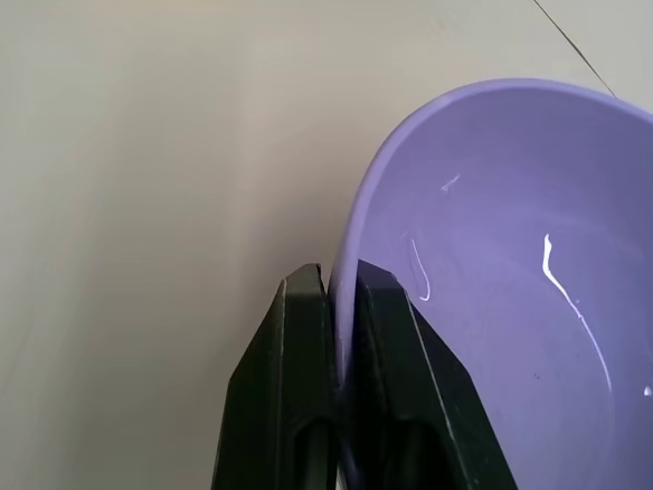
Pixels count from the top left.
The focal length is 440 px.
**What is the depth value of the spot at pixel x=58, y=292 (inches)? Just the number.**
5.5

**How far from the camera would you say the spot at pixel x=484, y=349 is (inches)? Just the number.**
5.3

**Is the spot at pixel x=556, y=426 more than 4 inches from where the picture was taken? Yes or no?**
Yes

**Tell me the distance from the viewpoint to the spot at pixel x=502, y=305. (in inches) Just the number.**
5.5

